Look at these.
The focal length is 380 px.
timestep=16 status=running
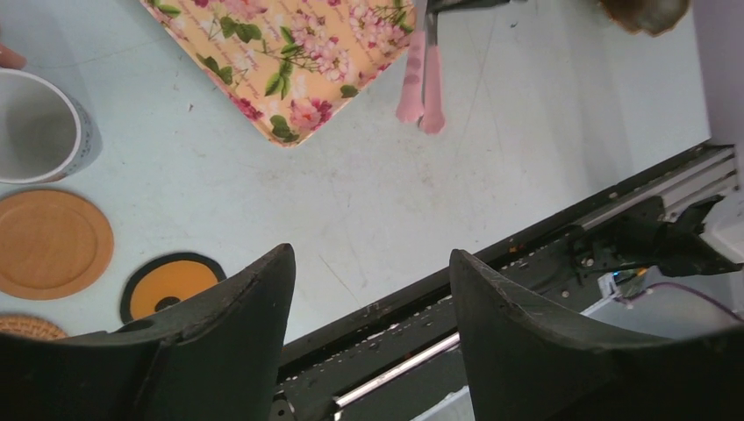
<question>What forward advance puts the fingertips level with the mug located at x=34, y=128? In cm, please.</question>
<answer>14.9 centimeters</answer>
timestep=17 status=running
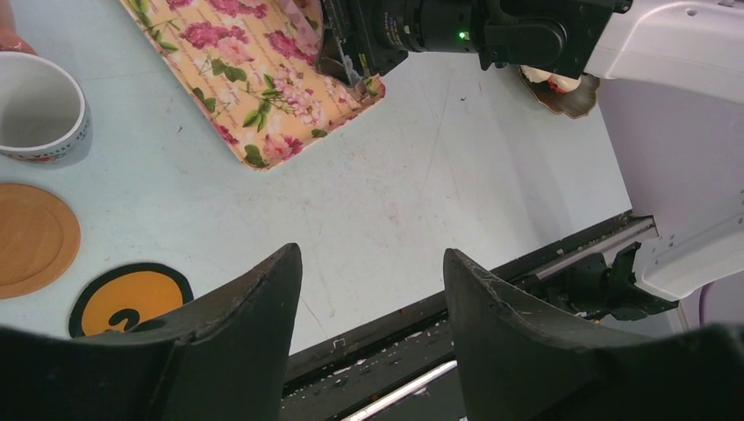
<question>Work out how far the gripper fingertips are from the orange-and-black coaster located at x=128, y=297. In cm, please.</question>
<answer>28.0 centimeters</answer>
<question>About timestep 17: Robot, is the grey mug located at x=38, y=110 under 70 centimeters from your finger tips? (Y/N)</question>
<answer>Y</answer>
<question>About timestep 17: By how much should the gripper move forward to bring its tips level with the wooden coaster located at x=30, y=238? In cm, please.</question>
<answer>9.2 centimeters</answer>
